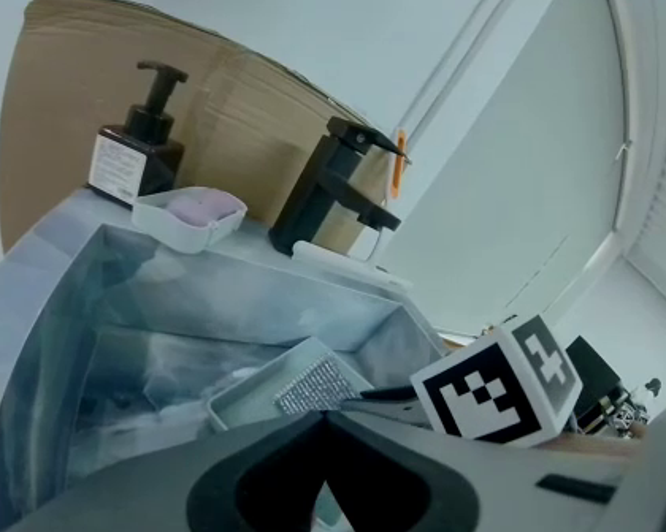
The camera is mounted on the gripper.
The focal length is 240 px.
| range to the spot at pixel (473, 144) | 0.66 metres |
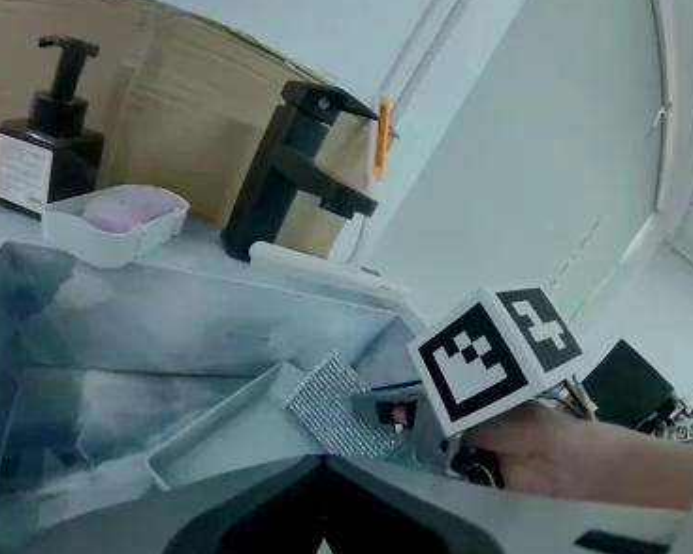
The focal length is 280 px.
| range to the spot at pixel (362, 355) | 0.39 metres |
